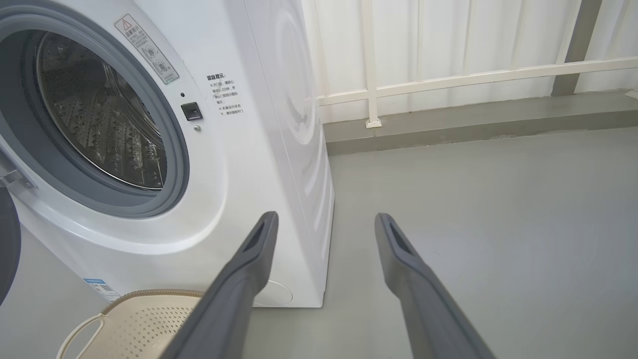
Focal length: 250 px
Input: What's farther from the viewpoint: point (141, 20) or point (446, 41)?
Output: point (446, 41)
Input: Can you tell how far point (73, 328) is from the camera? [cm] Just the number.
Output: 59.1
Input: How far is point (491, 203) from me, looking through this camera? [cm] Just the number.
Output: 68.9
